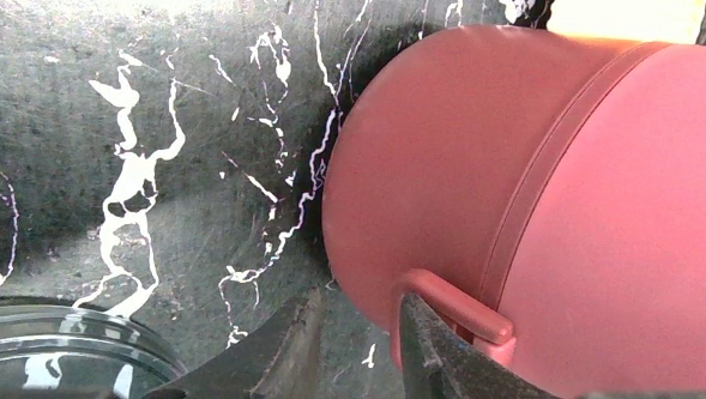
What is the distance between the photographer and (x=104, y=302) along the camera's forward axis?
0.174m

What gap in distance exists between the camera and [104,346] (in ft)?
0.581

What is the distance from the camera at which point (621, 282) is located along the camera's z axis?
114 millimetres

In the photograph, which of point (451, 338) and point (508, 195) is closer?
point (451, 338)

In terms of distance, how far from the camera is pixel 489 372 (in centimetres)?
8.4

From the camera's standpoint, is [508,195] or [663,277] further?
[508,195]

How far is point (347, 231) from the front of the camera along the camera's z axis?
0.592 feet

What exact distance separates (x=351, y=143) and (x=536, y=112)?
6.6 centimetres

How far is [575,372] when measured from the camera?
0.391 ft

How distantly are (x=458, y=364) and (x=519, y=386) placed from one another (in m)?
0.013

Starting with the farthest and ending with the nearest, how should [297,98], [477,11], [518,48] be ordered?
[477,11]
[297,98]
[518,48]

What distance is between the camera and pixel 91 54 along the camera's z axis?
14.9cm

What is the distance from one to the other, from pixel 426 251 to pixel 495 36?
0.086 meters

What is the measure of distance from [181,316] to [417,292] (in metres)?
0.101

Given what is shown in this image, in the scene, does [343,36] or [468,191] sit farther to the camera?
[343,36]

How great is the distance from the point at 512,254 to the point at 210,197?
0.356 feet

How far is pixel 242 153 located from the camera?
0.623 feet

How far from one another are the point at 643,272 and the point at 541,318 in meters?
0.025

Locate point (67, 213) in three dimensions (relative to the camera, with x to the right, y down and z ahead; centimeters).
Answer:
(-8.6, 0.4, 15.8)

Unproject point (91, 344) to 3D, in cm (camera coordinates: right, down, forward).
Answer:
(-8.9, 4.9, 17.4)

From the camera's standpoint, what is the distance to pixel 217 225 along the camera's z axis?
192 millimetres

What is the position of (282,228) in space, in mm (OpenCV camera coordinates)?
(-29, 12, 212)

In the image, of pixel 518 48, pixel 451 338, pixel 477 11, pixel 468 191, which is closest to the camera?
pixel 451 338
